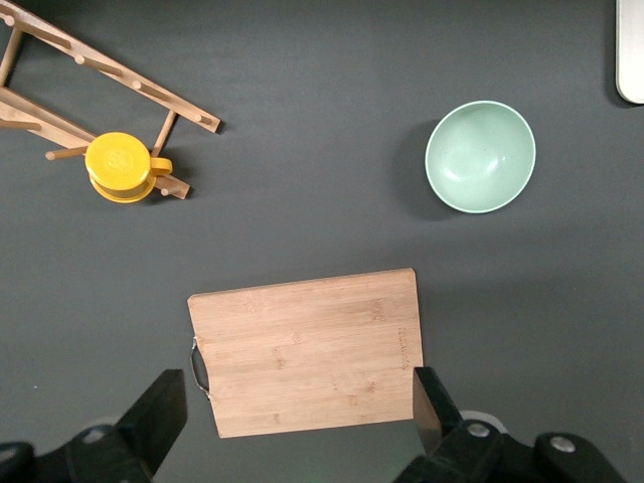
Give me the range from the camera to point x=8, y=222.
Its depth is about 56.3 centimeters.
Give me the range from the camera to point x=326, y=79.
Its depth is about 51.3 centimeters.
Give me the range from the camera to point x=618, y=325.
Its depth is about 57.7 centimeters.
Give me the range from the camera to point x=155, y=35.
Its depth is about 50.5 centimeters.
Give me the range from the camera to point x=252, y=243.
Its depth is about 56.2 centimeters.
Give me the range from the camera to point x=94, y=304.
Its depth is about 58.7 centimeters.
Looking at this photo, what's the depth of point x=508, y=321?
The camera is 58.0 centimeters from point x=508, y=321.
